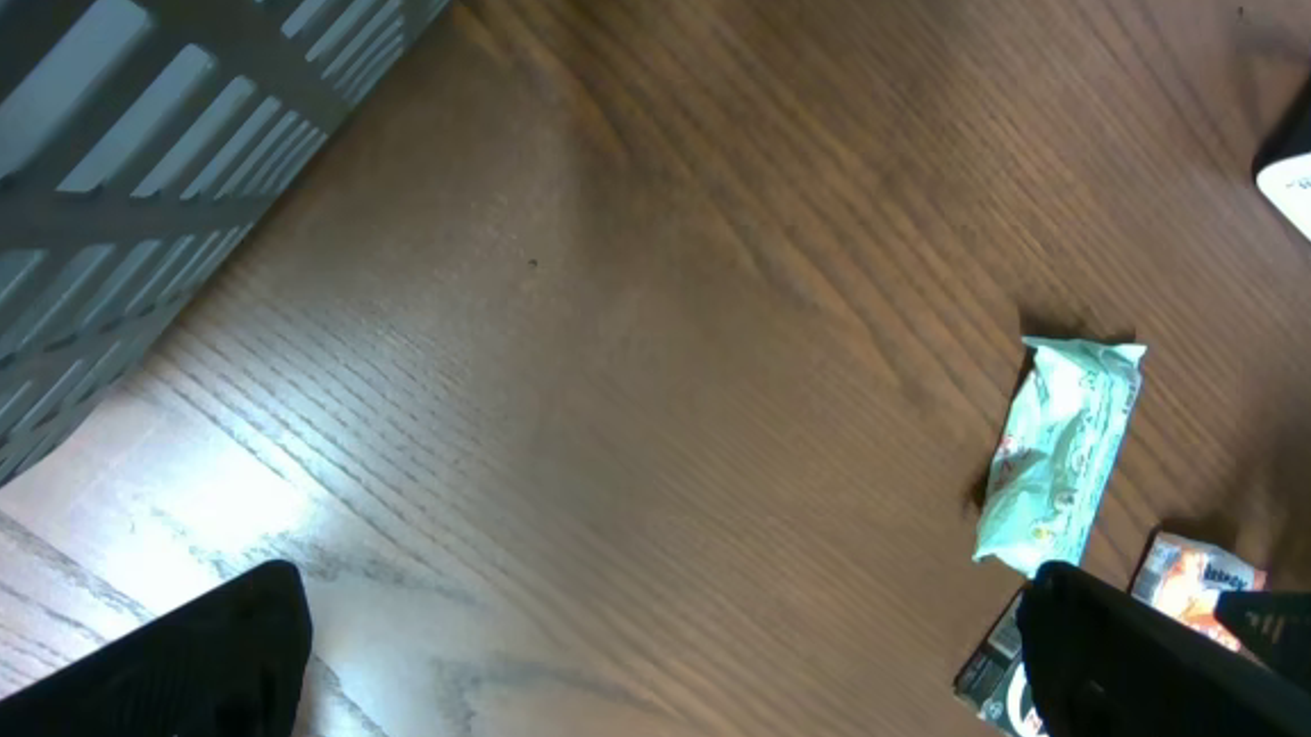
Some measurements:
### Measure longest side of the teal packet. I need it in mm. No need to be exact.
A ruler laid along the teal packet would read about 110 millimetres.

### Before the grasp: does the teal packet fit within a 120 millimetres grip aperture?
yes

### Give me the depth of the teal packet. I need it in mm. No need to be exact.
Along the camera's viewing axis, the teal packet is 333 millimetres out.

